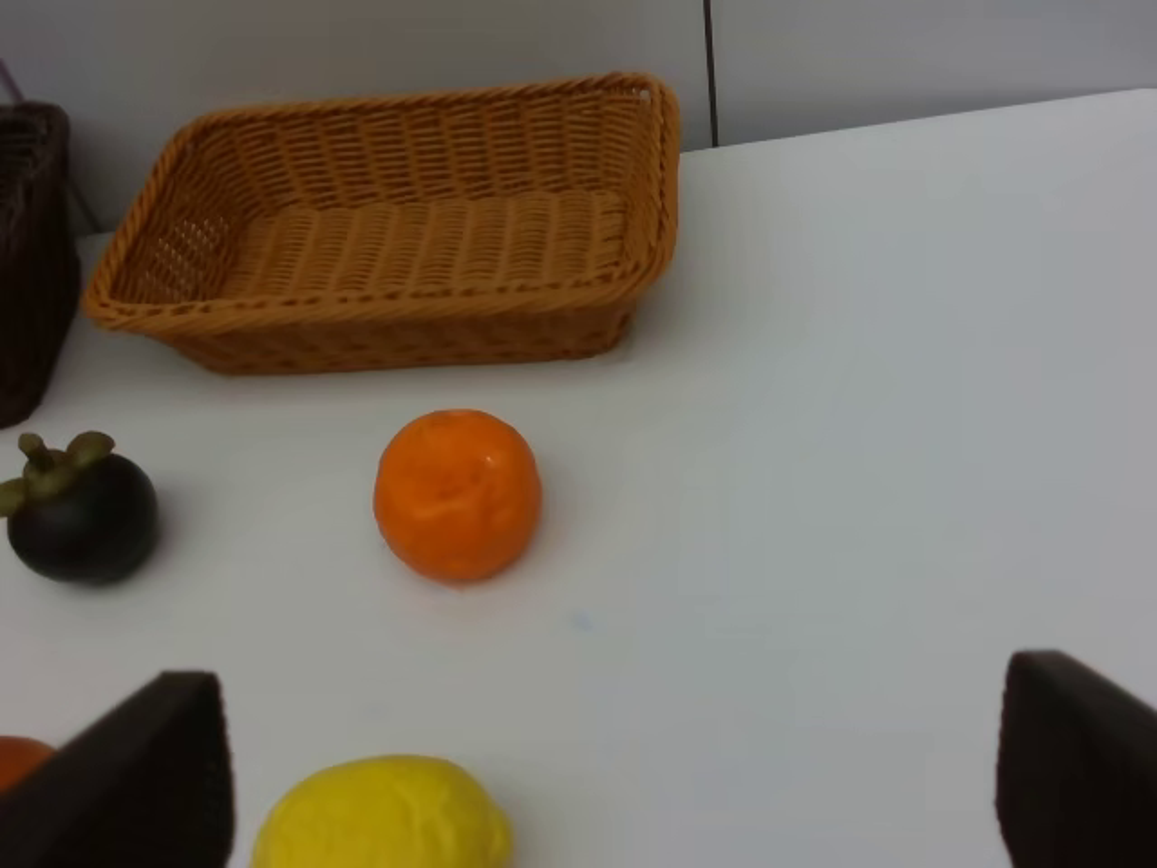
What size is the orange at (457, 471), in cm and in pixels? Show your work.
True size: about 7.4 cm
Edge pixels: (457, 409), (457, 581)
Apparent size = 581 - 409 = 172 px
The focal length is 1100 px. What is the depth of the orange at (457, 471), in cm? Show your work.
Distance = focal length * true size / apparent size = 1100 * 7.4 / 172 = 47.3 cm
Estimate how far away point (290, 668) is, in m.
0.454
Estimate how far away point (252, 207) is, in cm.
67.8
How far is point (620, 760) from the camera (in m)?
0.409
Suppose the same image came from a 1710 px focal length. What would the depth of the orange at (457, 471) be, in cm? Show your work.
Distance = focal length * true size / apparent size = 1710 * 7.4 / 172 = 73.6 cm
